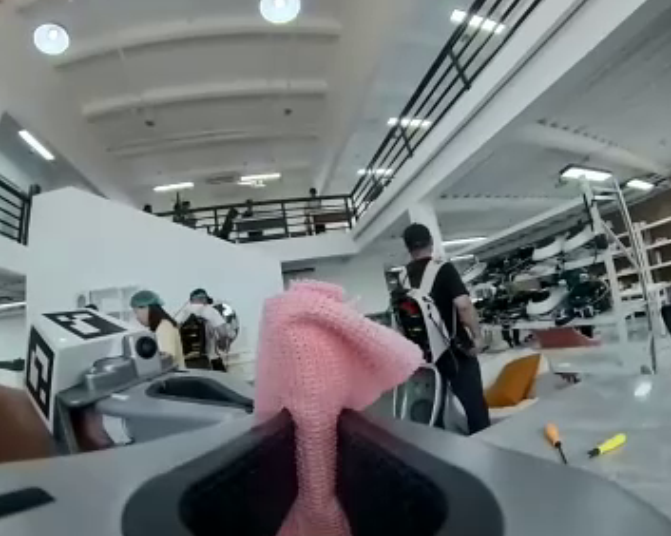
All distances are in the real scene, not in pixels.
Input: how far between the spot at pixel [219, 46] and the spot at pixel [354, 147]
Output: Close to 4.29 m.
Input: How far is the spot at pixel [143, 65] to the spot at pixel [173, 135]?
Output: About 1.99 m.
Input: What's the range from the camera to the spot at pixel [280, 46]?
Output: About 4.75 m from the camera.
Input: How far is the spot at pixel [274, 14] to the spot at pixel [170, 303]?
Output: ~4.06 m
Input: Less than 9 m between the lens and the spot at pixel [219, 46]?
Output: Yes
